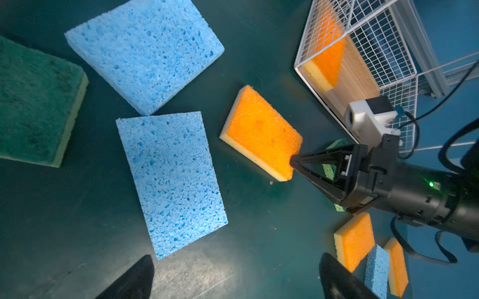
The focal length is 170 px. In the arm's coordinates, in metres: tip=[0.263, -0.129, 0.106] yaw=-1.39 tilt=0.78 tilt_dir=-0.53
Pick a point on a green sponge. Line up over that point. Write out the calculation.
Green sponge: pixel (44, 83)
Spot straight below the gripper: (191, 219)
Error right in the image ≈ -0.107 m
Error up in the image ≈ 0.101 m
Image right, in the arm's axes = (cos(yaw), sin(yaw)) = (cos(-1.39), sin(-1.39)) = (0.180, -0.984)
Image up, in the arm's axes = (-sin(yaw), cos(yaw)) = (0.984, 0.180)
Move = error right * image right + error up * image up = -0.107 * (0.180, -0.984) + 0.101 * (0.984, 0.180) = (0.080, 0.123) m
New position = tip + move = (0.263, -0.129) + (0.080, 0.123) = (0.343, -0.006) m
Distance to move = sqrt(0.080^2 + 0.123^2) = 0.147 m
Already lined up (within 0.02 m)? 0.147 >= 0.02, so no
